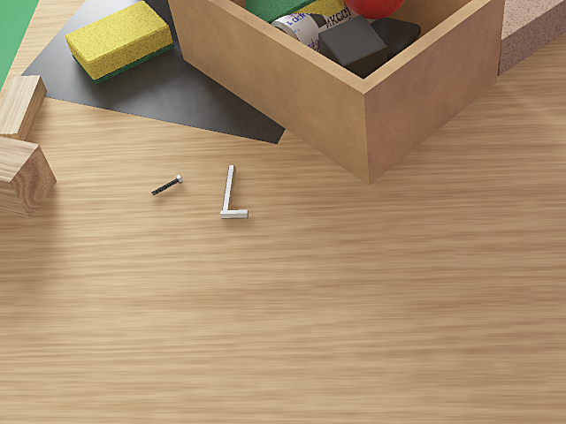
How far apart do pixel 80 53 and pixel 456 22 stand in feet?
1.417

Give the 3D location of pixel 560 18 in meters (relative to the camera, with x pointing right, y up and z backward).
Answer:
(0.306, 0.215, -0.891)

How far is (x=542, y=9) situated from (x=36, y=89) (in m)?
0.564

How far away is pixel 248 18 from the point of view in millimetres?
801

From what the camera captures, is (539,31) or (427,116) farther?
(539,31)

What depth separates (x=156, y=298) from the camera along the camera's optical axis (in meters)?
0.746

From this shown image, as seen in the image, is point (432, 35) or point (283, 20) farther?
point (283, 20)

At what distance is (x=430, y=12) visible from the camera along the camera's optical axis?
0.871m

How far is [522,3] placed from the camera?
0.879 metres

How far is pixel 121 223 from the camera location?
80.9 cm

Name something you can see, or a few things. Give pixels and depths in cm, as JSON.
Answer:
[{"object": "block", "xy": [19, 108], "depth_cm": 90.4}, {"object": "sponge", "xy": [119, 41], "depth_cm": 94.6}, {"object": "hex key", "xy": [228, 198], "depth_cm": 80.4}, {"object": "cube", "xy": [354, 46], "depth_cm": 78.4}]

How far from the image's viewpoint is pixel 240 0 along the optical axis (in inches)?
37.70

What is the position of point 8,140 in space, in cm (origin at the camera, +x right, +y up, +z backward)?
(-27.3, 7.1, -82.6)

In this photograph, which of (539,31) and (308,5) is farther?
(539,31)

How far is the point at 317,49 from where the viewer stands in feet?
2.759

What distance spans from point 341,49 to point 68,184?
0.314 meters

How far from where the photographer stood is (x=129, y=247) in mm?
788
